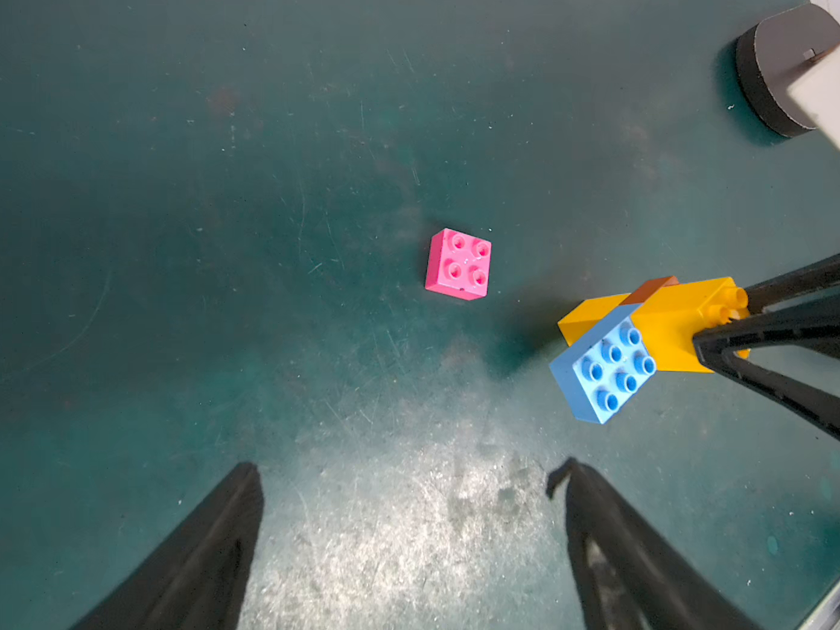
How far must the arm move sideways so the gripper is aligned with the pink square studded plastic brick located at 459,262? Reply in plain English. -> For the pink square studded plastic brick located at 459,262: 0.026 metres right.
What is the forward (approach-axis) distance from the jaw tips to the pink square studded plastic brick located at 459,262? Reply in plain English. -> 0.142 metres along the approach axis.
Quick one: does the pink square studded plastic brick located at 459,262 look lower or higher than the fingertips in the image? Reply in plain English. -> In the image, the pink square studded plastic brick located at 459,262 appears higher than the fingertips.
